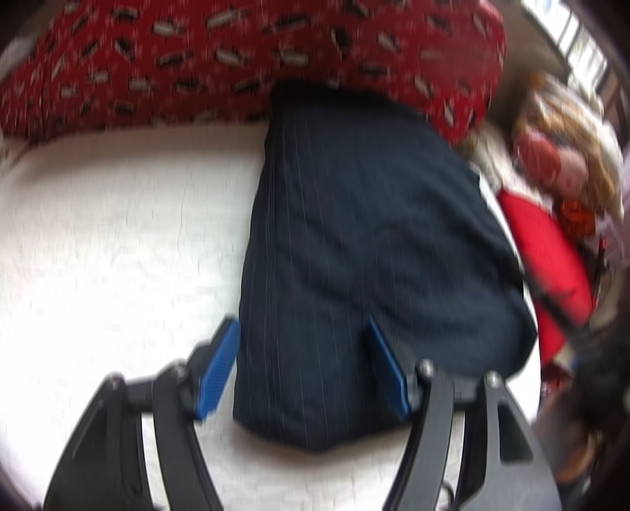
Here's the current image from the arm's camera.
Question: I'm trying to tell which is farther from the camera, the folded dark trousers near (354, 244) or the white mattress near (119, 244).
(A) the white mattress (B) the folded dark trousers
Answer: (A) the white mattress

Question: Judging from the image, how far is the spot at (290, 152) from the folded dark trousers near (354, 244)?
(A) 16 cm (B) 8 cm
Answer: (B) 8 cm

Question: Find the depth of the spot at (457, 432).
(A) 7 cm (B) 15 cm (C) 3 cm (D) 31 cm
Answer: (B) 15 cm

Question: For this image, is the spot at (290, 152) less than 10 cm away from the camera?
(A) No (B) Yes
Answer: (A) No

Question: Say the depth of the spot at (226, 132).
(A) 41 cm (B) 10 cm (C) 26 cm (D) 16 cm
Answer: (C) 26 cm

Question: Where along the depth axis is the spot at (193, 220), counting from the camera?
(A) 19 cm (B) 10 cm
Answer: (A) 19 cm

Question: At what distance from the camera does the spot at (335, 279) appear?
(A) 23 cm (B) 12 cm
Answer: (B) 12 cm

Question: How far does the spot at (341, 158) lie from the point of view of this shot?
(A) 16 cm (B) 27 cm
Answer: (A) 16 cm

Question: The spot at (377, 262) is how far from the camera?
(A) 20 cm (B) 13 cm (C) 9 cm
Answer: (B) 13 cm

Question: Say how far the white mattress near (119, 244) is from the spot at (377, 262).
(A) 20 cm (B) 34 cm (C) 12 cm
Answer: (A) 20 cm

